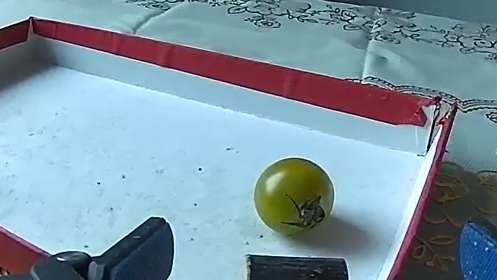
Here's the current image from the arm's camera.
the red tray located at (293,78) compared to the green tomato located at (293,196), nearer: green tomato
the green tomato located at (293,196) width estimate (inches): 1.4
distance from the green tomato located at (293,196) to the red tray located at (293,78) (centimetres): 11.6
